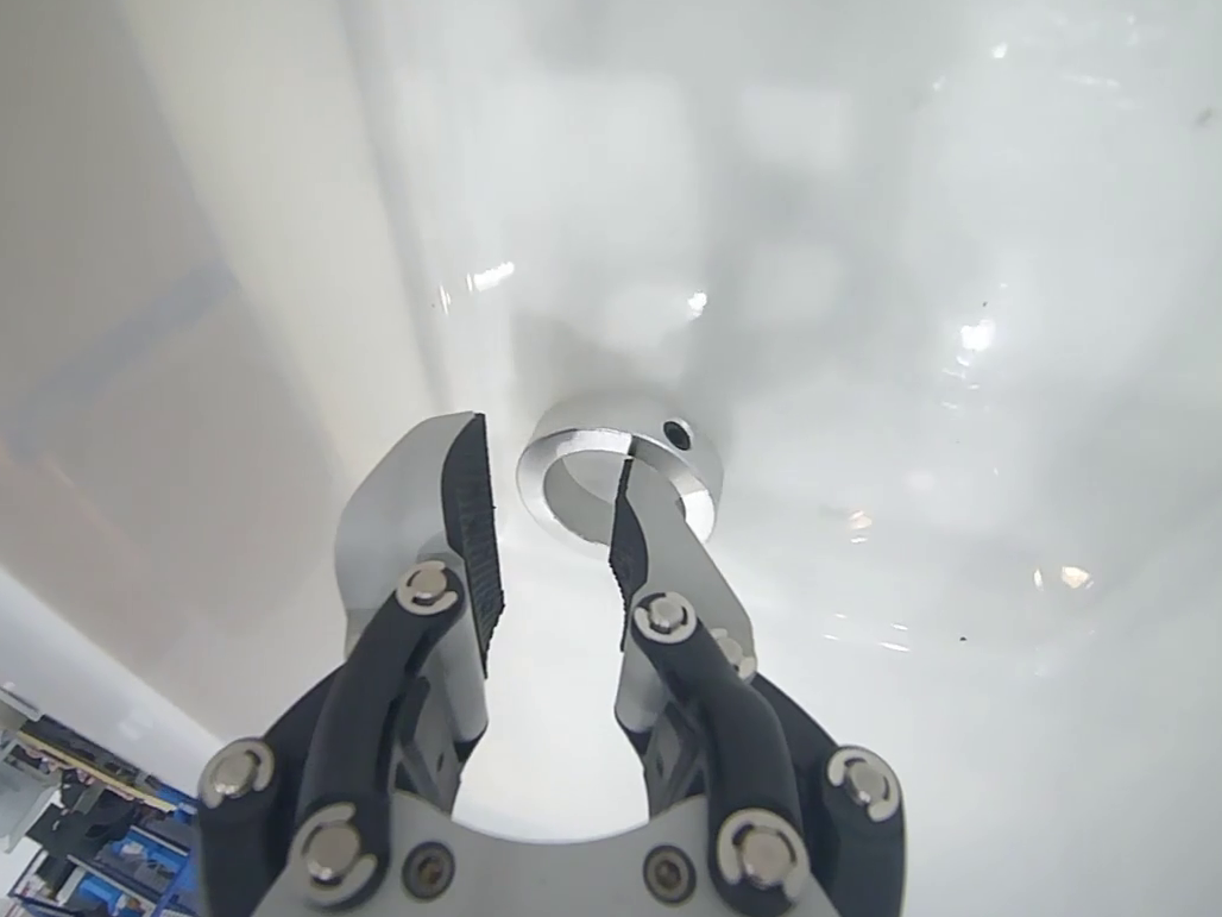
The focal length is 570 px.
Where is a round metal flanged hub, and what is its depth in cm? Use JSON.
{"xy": [577, 452], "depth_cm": 14.0}
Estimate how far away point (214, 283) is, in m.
0.135
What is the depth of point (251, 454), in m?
0.155
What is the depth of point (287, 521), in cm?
17.3
